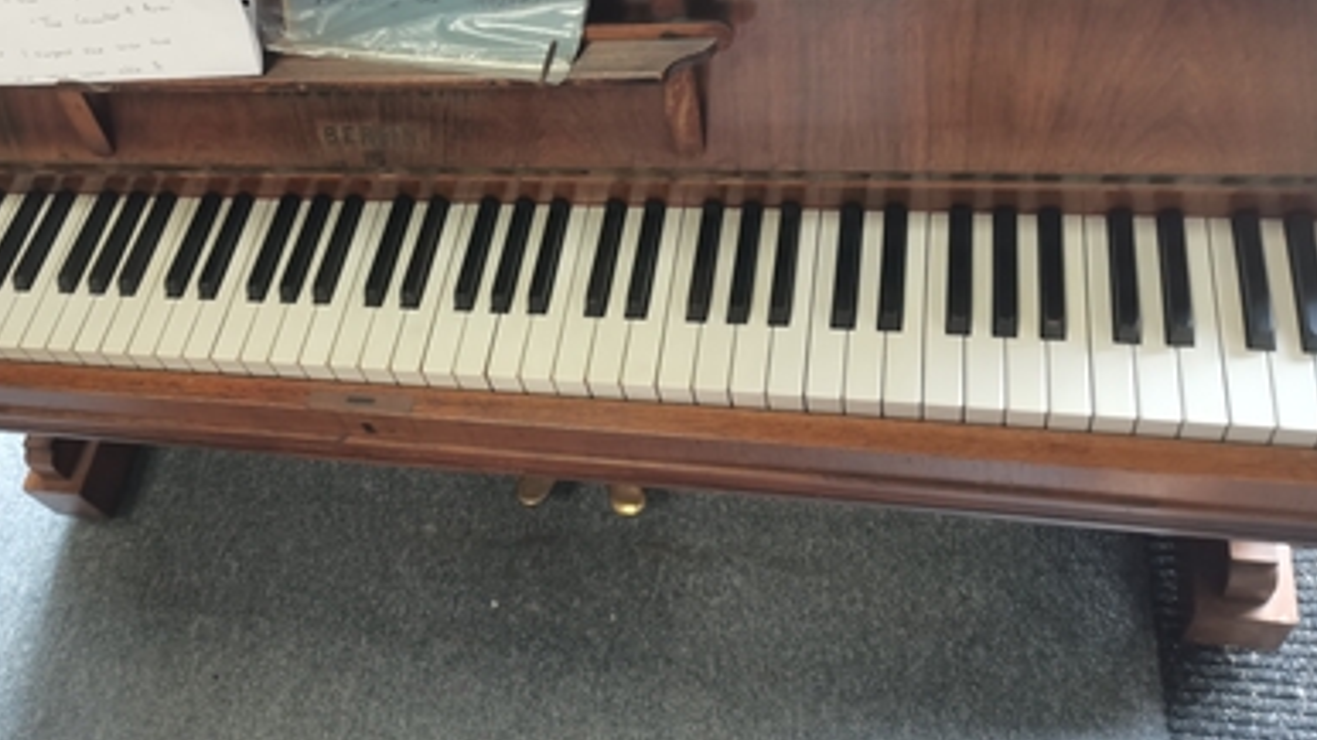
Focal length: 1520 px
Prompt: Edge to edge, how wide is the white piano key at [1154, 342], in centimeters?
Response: About 2.7 cm.

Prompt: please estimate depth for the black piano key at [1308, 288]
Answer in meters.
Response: Close to 0.827 m.

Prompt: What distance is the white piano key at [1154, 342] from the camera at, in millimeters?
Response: 846 mm from the camera.

